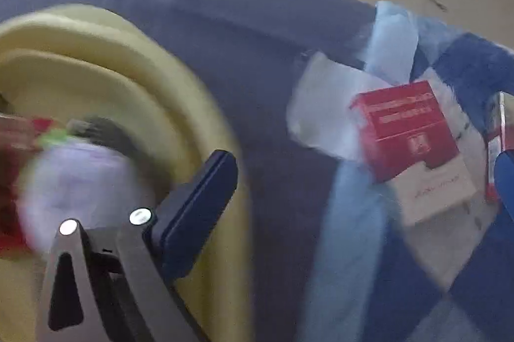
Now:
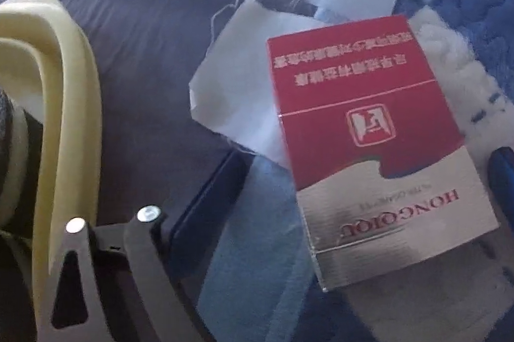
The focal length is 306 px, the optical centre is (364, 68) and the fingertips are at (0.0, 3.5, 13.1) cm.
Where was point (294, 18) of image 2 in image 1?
[351, 69]
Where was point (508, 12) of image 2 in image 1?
[477, 71]
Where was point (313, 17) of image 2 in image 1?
[363, 70]
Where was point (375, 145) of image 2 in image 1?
[422, 154]
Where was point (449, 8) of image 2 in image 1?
[443, 68]
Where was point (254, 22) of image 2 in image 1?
[325, 70]
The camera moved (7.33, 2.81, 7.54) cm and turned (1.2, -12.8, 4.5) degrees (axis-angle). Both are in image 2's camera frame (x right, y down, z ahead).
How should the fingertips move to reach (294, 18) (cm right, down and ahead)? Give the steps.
Match in image 1: (351, 69)
Lens distortion: small
With the camera's turn undone = (351, 69) rotated by (-1.2, 12.8, -4.5) degrees = (420, 74)
Disparity in x = 420 - 294 = 126 px
Pixels from centre = 420 - 364 = 56 px
Depth = (focal length * move right - pixels from centre * move ahead) / disparity = (306 * 7.33 - 56 * 7.54) / 126 = (2242.98 - 422.24) / 126 = 1820.74 / 126 = 14.5 cm
Right of the camera = (x - centre x) * depth / focal length = (294 - 364) * 14.5 / 306 = -3.3 cm
Down from the camera = (y - centre y) * depth / focal length = (18 - 68) * 14.5 / 306 = -2.4 cm
Offset = (right, down, depth) - fingertips = (-3.3, -2.4, 14.5) - (0.0, 3.5, 13.1) = (-3.3, -5.9, 1.4) cm
Would closing now pinch that exact spot? no
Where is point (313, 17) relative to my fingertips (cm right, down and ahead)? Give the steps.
Match in image 1: (363, 70)
Lens distortion: small
With the camera's turn undone = (363, 70) rotated by (-1.2, 12.8, -4.5) degrees = (433, 74)
Disparity in x = 433 - 313 = 120 px
Pixels from centre = 433 - 364 = 69 px
Depth = (focal length * move right - pixels from centre * move ahead) / disparity = (306 * 7.33 - 69 * 7.54) / 120 = (2242.98 - 520.26) / 120 = 1722.72 / 120 = 14.4 cm
Right of the camera ≈ -2.5 cm
Down from the camera ≈ -2.5 cm
Offset = (right, down, depth) - fingertips = (-2.5, -2.5, 14.4) - (0.0, 3.5, 13.1) = (-2.5, -6.0, 1.3) cm
Would closing now pinch that exact spot? no
